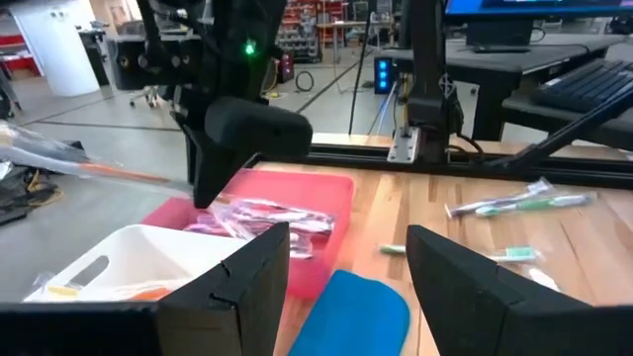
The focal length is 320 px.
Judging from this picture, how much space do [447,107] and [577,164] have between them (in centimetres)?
26.1

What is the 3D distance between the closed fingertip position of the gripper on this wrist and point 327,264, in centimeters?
27.3

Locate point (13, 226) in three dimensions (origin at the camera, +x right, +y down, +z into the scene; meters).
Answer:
(-2.035, 0.306, 2.112)

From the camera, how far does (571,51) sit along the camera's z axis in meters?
0.854

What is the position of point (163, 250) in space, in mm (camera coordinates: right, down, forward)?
(-185, 83, 380)

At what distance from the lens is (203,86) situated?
228mm

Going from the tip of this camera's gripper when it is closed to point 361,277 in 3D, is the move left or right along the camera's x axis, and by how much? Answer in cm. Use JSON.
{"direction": "right", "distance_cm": 4.1}

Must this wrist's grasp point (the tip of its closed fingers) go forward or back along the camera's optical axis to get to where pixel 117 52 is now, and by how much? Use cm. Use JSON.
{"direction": "forward", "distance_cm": 8.0}

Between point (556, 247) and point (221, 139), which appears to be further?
point (556, 247)

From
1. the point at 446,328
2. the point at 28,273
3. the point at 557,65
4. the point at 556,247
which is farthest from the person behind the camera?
the point at 28,273

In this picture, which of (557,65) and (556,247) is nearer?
(556,247)

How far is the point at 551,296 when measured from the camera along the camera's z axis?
61 millimetres

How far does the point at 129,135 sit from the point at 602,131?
12.783 feet

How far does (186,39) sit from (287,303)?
28.5 cm

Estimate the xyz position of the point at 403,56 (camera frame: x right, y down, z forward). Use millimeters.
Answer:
(250, -370, 954)

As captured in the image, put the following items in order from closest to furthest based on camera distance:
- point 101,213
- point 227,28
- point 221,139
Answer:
point 221,139 < point 227,28 < point 101,213

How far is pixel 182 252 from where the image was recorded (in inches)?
14.64

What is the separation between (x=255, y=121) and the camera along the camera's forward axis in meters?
0.187

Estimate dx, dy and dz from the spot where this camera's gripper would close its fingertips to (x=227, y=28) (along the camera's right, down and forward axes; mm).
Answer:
(-74, -126, 114)

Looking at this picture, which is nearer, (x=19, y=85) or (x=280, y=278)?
(x=280, y=278)

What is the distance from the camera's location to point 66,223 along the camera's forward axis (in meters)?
2.103

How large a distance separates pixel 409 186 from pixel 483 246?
0.177 metres

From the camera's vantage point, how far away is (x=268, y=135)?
194 mm

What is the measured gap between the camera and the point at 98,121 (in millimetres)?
3991

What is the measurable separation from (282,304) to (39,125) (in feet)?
17.124

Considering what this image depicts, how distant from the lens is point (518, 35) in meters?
0.914

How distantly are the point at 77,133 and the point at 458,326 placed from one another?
4552 millimetres
